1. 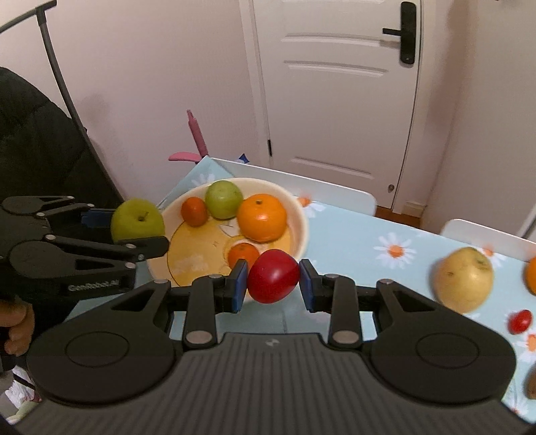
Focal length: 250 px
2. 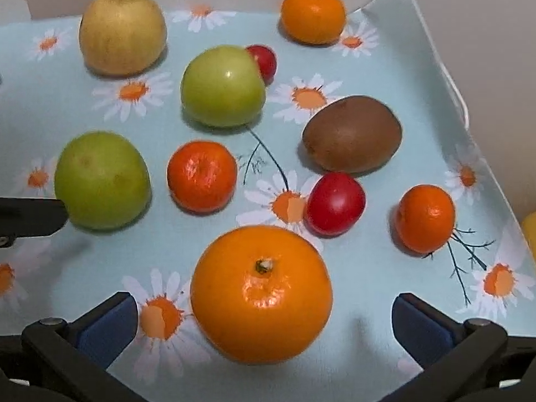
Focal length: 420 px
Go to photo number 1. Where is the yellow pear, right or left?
Right.

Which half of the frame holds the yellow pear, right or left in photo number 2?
Left.

